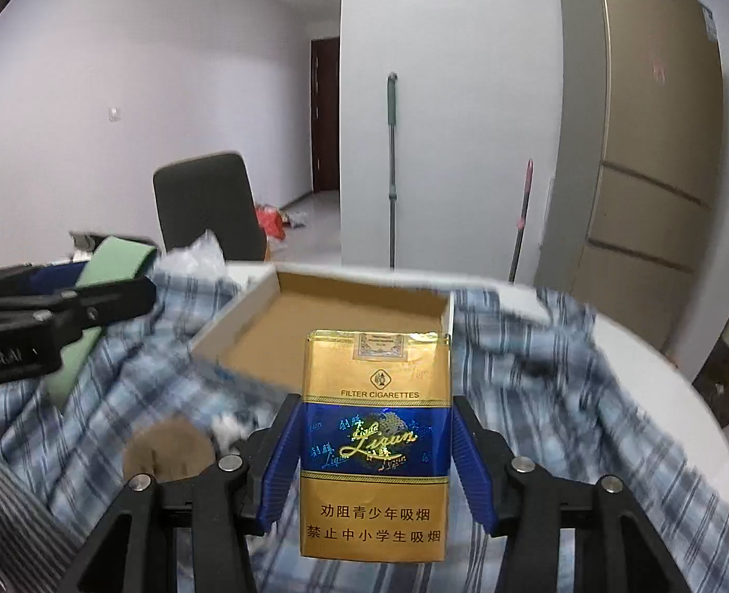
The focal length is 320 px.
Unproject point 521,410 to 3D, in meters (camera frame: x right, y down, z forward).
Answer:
(0.152, 0.108, 0.268)

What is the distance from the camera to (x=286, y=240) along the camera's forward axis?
274.2cm

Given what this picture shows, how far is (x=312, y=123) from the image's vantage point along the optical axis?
3716 mm

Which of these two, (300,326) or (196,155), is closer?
(300,326)

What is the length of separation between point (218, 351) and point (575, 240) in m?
1.079

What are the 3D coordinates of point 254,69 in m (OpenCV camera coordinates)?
(-1.028, -2.133, 2.325)

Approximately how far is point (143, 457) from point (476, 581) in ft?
0.835

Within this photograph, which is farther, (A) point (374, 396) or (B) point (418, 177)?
(B) point (418, 177)

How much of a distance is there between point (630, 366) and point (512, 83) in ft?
3.974

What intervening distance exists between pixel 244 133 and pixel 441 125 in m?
2.063

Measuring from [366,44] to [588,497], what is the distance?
151.6 centimetres

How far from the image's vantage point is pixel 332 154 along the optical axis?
12.671ft

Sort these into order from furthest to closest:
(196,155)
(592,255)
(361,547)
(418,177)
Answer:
(196,155) → (418,177) → (592,255) → (361,547)

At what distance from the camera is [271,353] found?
340mm

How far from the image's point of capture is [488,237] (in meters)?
1.356

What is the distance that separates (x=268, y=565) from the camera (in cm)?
15.1

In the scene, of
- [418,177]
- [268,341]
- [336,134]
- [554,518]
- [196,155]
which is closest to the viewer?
[554,518]

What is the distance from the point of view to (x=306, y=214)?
336.6 centimetres

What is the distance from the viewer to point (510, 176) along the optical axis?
120.1cm

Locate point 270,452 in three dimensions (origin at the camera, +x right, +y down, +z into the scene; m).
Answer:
(-0.026, 0.042, 0.077)

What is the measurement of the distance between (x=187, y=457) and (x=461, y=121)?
1380mm

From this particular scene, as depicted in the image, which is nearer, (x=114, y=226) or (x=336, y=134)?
(x=114, y=226)

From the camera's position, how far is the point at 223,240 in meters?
1.103
